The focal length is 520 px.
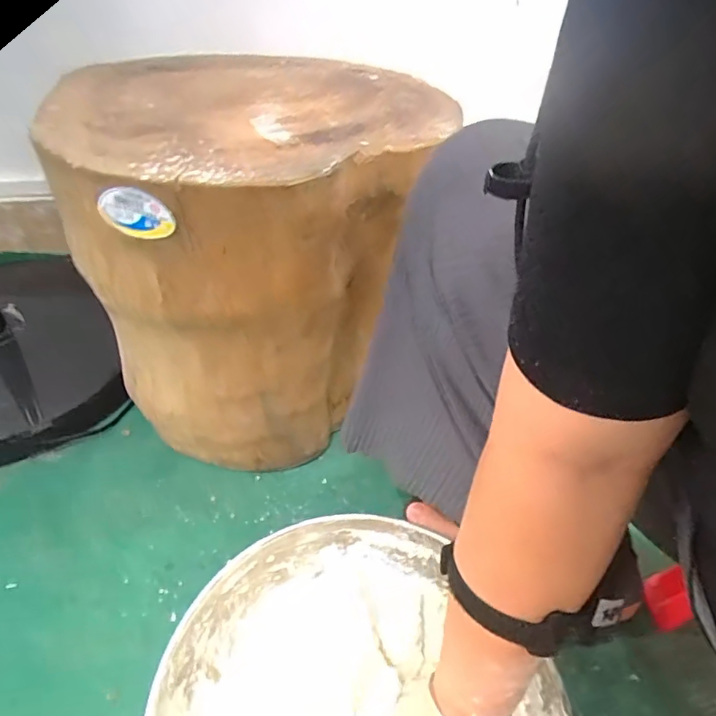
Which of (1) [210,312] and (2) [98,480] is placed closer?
(1) [210,312]

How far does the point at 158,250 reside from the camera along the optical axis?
42.0 centimetres

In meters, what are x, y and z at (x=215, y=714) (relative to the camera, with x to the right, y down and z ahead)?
(-0.120, 0.302, 0.438)

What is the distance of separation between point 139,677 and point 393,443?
0.310 metres

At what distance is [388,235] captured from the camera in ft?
1.717

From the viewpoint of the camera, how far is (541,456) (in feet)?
0.799

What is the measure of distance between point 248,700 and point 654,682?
14.67 inches

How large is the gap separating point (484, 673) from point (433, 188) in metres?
0.320

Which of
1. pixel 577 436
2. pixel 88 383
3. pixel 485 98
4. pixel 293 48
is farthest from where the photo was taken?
pixel 88 383

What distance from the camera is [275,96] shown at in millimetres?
542

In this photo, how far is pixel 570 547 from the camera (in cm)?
26.7

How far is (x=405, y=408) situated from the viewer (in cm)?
50.3

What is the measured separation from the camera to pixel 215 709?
17.31 inches

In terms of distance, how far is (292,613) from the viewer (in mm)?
497

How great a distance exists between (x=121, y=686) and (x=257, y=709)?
122 mm

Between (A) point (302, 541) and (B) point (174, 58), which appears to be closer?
(A) point (302, 541)

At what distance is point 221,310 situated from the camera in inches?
18.48

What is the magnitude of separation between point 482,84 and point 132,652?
89.4 cm

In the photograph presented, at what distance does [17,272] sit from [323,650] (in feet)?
2.458

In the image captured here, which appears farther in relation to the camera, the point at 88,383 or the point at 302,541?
the point at 88,383

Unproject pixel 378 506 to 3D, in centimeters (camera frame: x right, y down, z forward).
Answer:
(2.4, 17.6, 61.1)

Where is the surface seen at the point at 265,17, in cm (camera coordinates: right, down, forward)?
(-10.0, -36.9, 55.9)

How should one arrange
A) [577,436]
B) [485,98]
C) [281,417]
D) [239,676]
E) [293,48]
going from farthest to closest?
[485,98]
[293,48]
[281,417]
[239,676]
[577,436]
